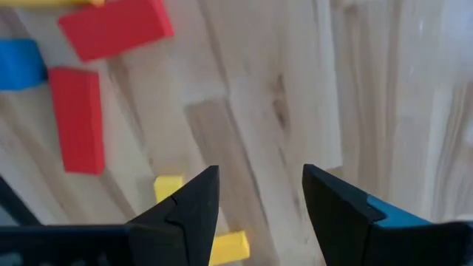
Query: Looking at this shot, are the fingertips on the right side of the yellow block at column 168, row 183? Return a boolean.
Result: True
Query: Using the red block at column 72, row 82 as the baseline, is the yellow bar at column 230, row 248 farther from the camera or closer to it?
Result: farther
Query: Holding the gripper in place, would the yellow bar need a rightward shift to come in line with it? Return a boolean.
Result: True
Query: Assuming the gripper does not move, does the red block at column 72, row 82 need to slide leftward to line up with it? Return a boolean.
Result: False
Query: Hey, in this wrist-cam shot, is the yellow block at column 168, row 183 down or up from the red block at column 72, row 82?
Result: down
